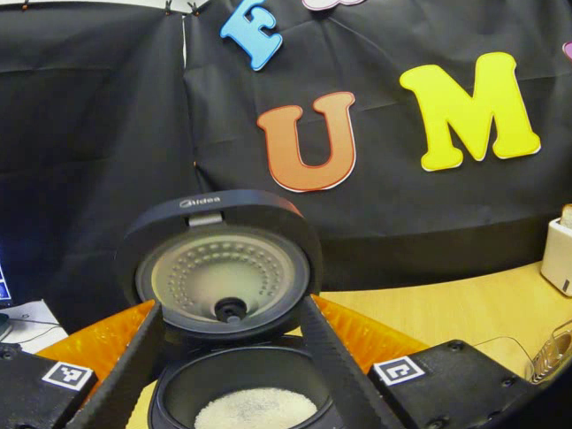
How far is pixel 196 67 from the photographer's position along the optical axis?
91.1cm

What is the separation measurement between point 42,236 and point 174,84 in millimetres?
792

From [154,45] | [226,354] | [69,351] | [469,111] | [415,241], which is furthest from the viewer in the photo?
[154,45]

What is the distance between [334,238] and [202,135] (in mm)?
600

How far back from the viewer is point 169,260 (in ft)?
0.881

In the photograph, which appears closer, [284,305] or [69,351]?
[69,351]

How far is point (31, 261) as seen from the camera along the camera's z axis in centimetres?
61.8

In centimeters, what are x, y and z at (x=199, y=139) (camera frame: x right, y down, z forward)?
(-30.6, -30.5, 93.9)

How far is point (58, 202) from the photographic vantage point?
0.667 metres

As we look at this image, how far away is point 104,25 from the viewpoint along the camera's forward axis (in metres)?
0.655

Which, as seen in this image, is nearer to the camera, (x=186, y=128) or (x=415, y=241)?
(x=415, y=241)

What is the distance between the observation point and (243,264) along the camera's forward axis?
0.304 meters

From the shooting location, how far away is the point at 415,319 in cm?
56.1

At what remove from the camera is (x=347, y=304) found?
2.346 ft

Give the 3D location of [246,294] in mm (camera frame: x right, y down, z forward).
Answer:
(-45, 112, 328)

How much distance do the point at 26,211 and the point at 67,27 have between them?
0.761m

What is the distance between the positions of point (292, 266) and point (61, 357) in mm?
257

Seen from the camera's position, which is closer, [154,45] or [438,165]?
[438,165]

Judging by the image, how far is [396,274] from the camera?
747mm

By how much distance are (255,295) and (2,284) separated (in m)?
0.627

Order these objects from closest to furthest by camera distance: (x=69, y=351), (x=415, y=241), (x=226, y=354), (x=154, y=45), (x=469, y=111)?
(x=69, y=351), (x=226, y=354), (x=469, y=111), (x=415, y=241), (x=154, y=45)

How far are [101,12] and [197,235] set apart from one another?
1.130 metres

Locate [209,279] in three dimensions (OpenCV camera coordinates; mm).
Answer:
(-83, 85, 305)
